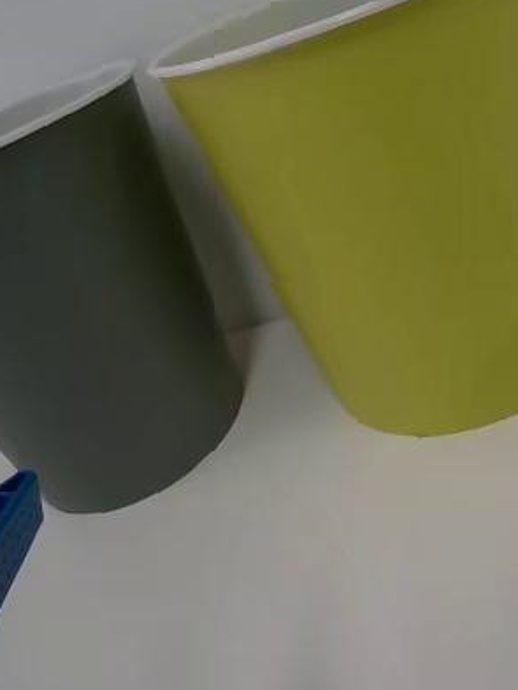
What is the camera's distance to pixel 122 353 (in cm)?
39.0

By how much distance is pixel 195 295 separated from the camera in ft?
1.416

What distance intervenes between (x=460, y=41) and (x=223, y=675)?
28.4 cm

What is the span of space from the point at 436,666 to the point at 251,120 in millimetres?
234

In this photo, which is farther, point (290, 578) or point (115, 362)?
point (115, 362)

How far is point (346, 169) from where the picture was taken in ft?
0.942

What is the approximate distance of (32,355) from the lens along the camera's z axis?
0.373 meters

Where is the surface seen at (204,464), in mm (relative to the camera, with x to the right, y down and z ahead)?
(-34, 74, 443)

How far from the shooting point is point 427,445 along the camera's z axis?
37.9cm

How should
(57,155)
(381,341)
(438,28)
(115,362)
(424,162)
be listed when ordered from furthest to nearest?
(115,362), (381,341), (57,155), (424,162), (438,28)

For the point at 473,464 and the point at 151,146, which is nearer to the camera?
the point at 473,464

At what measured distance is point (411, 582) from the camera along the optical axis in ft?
1.027

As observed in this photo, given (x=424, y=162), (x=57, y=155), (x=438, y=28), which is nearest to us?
(x=438, y=28)

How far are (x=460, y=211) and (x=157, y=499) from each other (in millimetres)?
252

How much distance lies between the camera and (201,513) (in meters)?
0.405

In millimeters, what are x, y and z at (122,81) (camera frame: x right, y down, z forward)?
(-72, -139, 355)

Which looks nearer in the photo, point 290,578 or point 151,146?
point 290,578

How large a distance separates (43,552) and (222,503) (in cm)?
11.7

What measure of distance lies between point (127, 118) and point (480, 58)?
18.9 cm

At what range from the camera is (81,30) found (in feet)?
1.461

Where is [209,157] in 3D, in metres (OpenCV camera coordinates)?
(-0.024, -0.094, 0.338)

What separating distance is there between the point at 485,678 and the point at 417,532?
7.8cm

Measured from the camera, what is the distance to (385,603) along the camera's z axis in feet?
1.018
